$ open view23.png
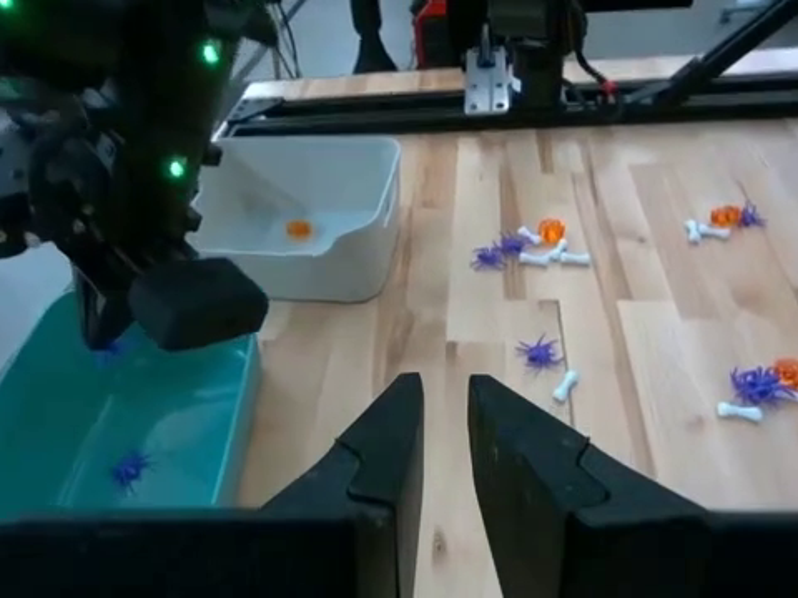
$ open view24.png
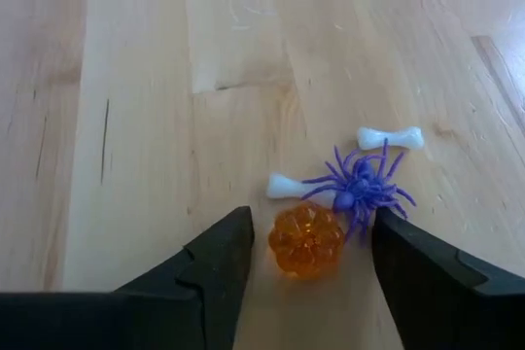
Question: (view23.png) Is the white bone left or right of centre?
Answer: right

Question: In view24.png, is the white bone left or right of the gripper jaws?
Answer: right

